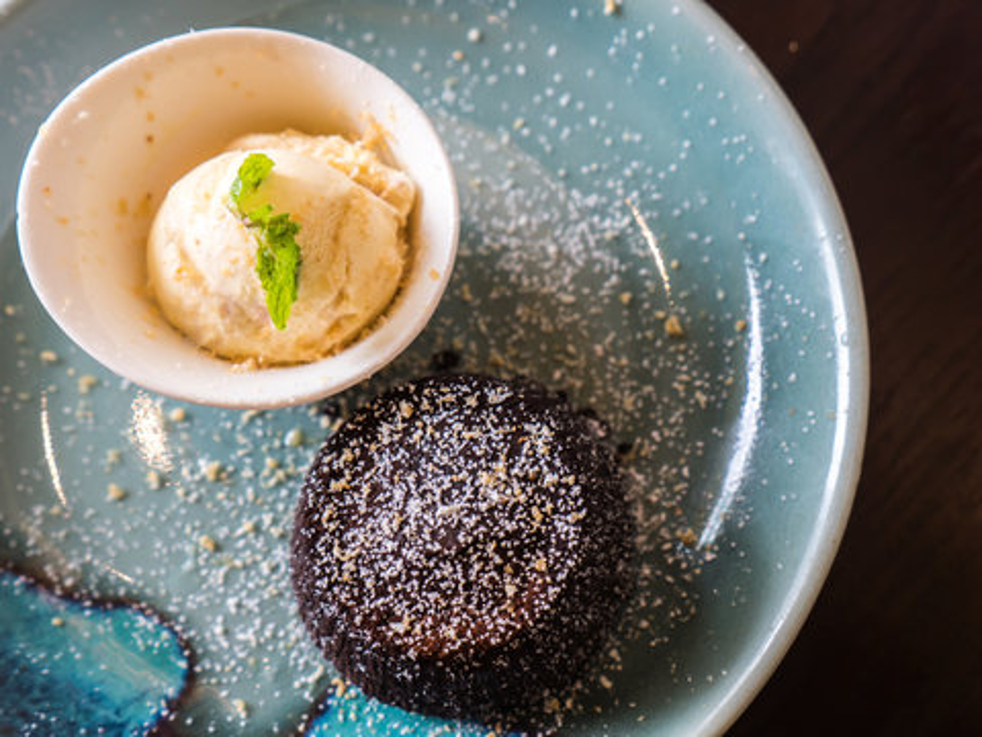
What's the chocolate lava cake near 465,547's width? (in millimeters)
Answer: about 73 millimeters
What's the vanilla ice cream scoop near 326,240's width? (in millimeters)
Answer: about 56 millimeters
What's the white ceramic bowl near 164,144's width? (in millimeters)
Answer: about 90 millimeters
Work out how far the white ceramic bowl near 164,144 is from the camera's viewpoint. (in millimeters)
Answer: about 297 millimeters
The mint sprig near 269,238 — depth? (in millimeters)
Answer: about 272 millimeters
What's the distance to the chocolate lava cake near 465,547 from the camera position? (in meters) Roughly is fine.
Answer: about 0.29 meters
